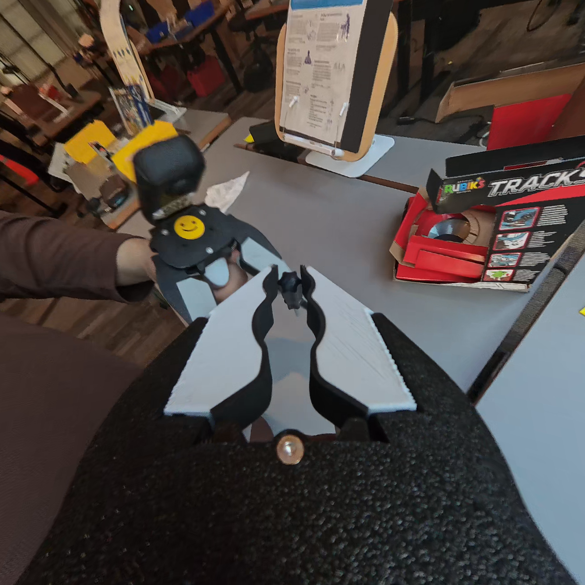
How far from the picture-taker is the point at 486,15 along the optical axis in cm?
209.8

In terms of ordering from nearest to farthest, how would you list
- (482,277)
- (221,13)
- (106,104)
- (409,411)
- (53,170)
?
(409,411), (482,277), (53,170), (221,13), (106,104)

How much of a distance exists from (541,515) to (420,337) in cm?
22.4

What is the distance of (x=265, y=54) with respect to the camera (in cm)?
311.8

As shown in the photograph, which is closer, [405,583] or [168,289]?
[405,583]

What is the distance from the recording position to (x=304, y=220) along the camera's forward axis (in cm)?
64.8

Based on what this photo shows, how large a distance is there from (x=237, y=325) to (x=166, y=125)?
1383 millimetres

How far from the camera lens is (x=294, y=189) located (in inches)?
28.75

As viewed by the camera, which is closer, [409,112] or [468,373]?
[468,373]

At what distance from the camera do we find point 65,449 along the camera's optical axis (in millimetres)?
175

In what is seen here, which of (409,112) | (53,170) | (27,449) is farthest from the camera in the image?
(53,170)

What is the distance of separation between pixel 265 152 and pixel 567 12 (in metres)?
2.654

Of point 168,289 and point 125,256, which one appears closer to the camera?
point 168,289

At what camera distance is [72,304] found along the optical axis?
220.7 cm

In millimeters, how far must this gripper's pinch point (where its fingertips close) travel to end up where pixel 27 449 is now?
211

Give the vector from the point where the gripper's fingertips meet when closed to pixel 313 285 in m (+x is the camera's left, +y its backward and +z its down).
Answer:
(-0.010, 0.035, 0.011)

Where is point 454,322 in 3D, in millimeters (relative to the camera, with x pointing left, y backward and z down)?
(-264, -400, 49)

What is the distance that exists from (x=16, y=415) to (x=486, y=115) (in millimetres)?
2301

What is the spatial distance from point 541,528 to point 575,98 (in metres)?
0.482

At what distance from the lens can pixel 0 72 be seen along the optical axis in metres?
4.321

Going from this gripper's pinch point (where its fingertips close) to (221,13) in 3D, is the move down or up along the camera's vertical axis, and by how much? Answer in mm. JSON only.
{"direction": "up", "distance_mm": 2978}

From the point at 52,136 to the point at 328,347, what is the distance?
341.3 cm

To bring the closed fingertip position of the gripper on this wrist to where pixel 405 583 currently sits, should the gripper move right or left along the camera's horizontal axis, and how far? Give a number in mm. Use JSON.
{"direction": "right", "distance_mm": 17}

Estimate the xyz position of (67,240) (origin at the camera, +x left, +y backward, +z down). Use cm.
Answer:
(26.5, -29.0, -6.1)

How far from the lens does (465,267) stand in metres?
0.374

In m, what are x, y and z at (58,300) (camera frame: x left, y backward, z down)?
(2.195, -2.307, 0.079)

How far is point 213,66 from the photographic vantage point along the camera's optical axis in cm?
356.1
